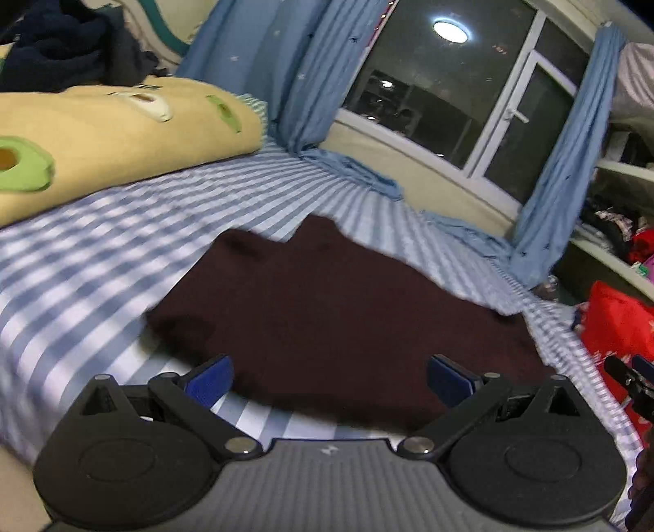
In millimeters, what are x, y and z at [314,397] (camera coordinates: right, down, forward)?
(-11, 75, 189)

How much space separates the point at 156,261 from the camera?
0.260 metres

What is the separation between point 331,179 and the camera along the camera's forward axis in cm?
113.1

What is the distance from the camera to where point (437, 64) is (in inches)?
50.19

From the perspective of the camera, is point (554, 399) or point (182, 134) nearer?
point (554, 399)

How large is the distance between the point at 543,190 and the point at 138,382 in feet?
5.476

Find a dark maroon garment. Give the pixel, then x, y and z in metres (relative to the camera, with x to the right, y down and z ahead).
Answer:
(336, 311), at (0.004, 0.028, 0.300)

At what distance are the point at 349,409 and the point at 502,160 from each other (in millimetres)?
1729

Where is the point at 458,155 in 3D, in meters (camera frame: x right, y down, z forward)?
(0.700, -0.712, 1.473)

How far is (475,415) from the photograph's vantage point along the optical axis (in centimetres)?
7.0

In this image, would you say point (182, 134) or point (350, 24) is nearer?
point (182, 134)

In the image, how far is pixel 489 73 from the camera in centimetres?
123.8

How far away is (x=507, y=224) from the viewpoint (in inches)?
57.56

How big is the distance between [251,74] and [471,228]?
53.93 inches

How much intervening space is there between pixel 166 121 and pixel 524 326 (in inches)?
29.41

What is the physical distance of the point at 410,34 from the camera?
1.214 meters

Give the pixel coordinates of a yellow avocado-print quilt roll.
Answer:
(106, 139)

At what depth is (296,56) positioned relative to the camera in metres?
1.130

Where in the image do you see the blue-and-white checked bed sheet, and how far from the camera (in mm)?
(95, 262), 210 mm
